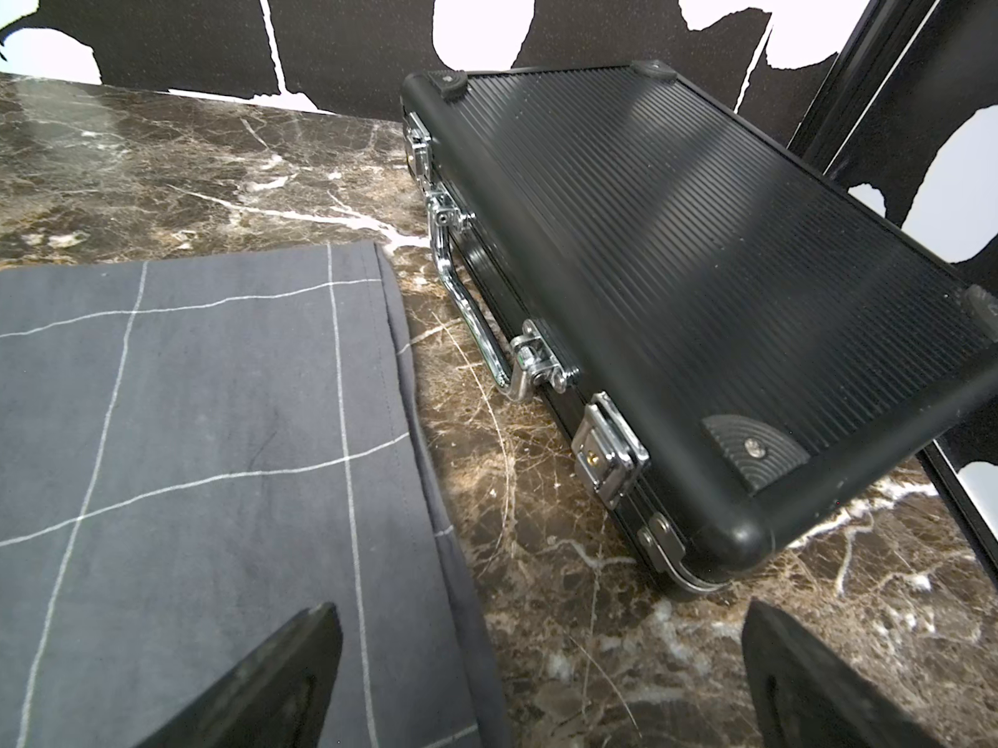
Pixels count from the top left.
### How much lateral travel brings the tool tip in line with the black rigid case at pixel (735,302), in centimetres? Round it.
Roughly 8 centimetres to the right for the black rigid case at pixel (735,302).

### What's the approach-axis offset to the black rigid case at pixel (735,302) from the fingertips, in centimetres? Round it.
About 10 centimetres, forward only.

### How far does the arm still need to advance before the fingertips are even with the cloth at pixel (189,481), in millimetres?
63 millimetres ahead.

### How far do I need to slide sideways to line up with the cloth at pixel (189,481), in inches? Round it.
Close to 5 inches to the left.

